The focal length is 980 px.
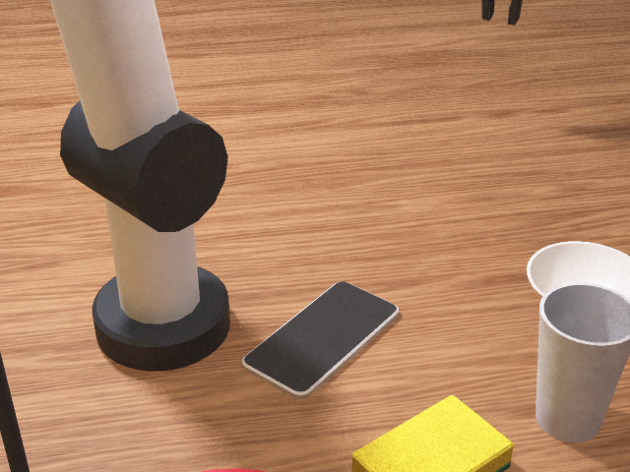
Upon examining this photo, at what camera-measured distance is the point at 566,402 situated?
74.4 centimetres

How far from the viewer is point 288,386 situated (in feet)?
2.66

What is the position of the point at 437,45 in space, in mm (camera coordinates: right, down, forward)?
(173, -270, 1389)

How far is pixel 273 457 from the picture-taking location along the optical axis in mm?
758

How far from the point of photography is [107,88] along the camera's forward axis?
70.0 cm

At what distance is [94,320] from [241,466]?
19.3cm

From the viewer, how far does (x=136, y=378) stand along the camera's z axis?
0.83m

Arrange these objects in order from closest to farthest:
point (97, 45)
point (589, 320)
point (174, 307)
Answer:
point (97, 45), point (589, 320), point (174, 307)

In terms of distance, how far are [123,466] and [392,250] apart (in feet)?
1.18

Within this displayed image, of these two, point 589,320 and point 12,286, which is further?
point 12,286

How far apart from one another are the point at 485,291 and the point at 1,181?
547 mm

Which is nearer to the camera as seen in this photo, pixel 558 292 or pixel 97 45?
pixel 97 45

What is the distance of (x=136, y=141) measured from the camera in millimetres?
726

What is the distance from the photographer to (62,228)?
3.329ft

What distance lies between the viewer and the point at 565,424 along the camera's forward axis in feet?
2.49

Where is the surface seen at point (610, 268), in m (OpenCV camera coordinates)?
(0.280, 0.031, 0.928)

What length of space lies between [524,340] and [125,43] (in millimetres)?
434
